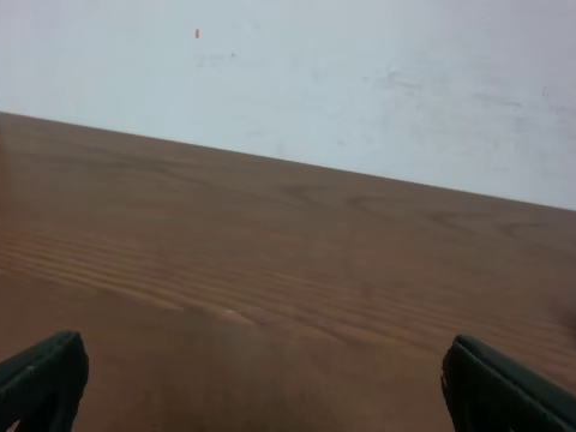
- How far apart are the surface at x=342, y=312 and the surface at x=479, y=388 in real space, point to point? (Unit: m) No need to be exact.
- 0.28 metres.
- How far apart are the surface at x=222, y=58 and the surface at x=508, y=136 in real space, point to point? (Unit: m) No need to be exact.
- 0.43 metres.
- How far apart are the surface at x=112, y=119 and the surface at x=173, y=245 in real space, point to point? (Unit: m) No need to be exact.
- 0.34 metres.
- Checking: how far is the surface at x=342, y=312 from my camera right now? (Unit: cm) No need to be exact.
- 36 centimetres.
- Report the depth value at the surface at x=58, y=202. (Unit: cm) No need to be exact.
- 44 centimetres.
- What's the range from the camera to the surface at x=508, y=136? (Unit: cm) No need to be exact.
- 58 centimetres.
